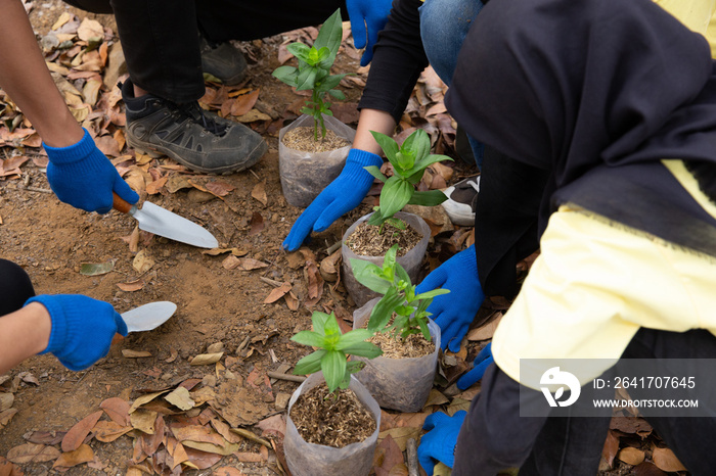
the plastic planting bag at pixel (x=398, y=372)_width: 0.13 metres
max-extent winner the plastic planting bag at pixel (x=398, y=372) vs the shoe sole at pixel (x=192, y=167): The shoe sole
the black sneaker at pixel (x=189, y=134) actual length: 0.28 metres
the black sneaker at pixel (x=189, y=134) width (real): 0.12 metres
